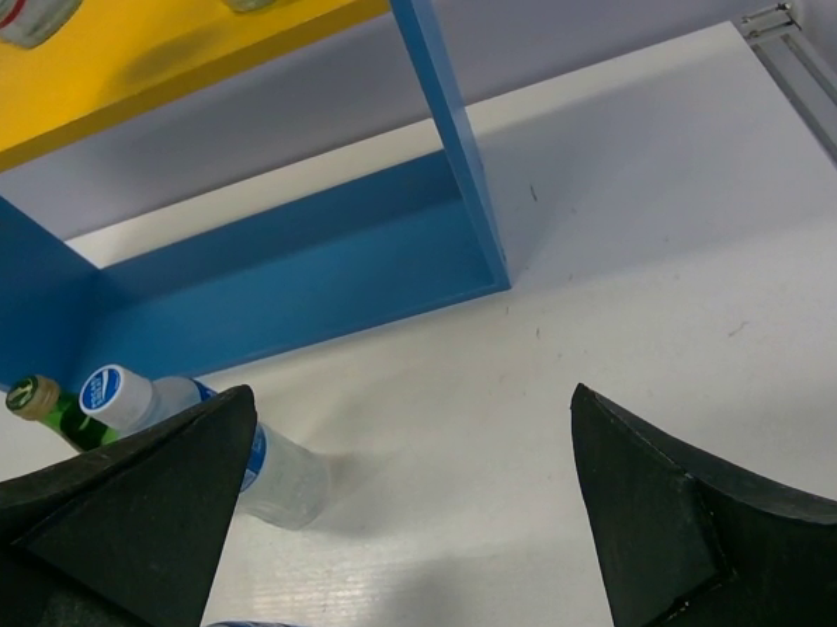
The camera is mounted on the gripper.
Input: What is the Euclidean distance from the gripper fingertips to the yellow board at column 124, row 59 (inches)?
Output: The yellow board is located 12.7 in from the end effector's fingertips.
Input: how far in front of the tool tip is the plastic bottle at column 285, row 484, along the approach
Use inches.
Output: The fingertips would draw even with the plastic bottle at column 285, row 484 after a forward move of 3.4 in.
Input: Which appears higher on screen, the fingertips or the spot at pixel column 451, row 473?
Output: The fingertips are higher in the picture.
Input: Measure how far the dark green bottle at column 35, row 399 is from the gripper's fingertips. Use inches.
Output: The distance from the fingertips to the dark green bottle at column 35, row 399 is 12.2 in.
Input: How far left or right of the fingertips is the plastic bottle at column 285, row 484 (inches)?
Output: Laterally, the plastic bottle at column 285, row 484 lies away from the gripper tips by 3.9 in left.
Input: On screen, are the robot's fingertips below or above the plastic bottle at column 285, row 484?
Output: In the image, the robot's fingertips are above the plastic bottle at column 285, row 484.
